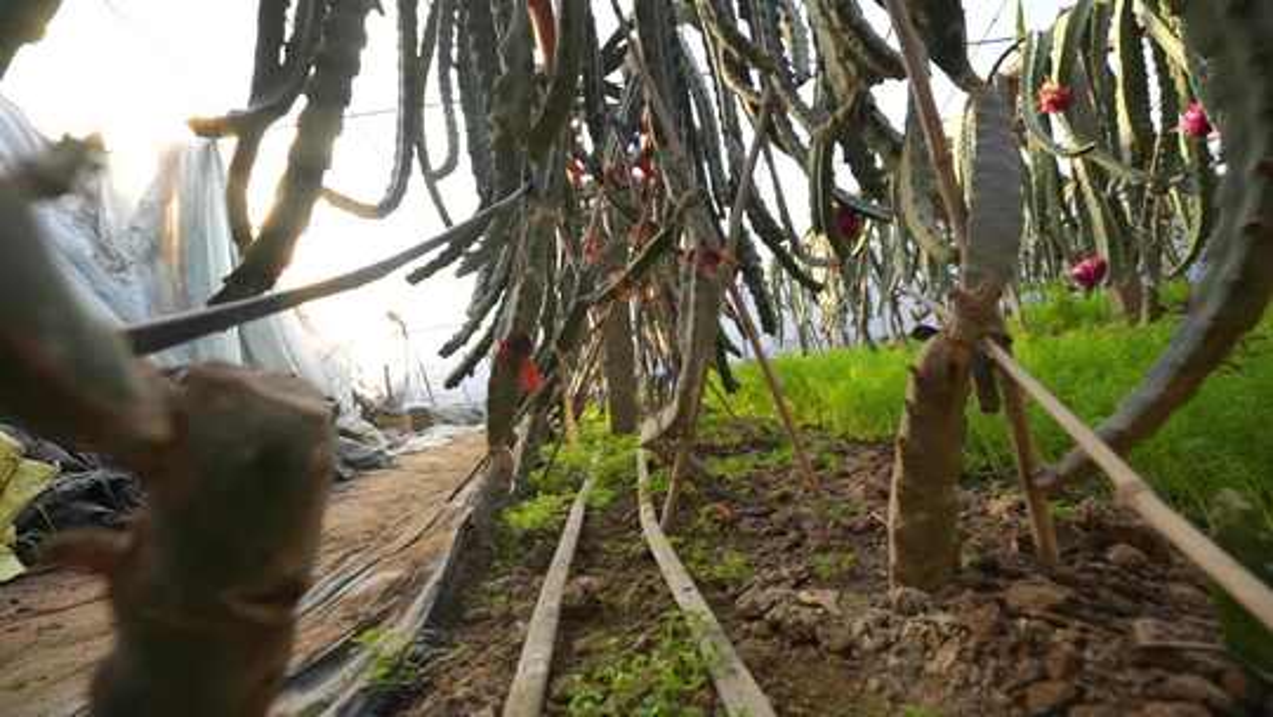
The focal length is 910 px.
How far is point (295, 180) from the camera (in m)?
1.13
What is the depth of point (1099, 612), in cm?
136.4
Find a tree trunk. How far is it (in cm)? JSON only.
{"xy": [929, 468], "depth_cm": 136.4}
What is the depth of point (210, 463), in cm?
62.7
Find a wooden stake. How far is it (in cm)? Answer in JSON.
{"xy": [774, 387], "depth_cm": 185.2}
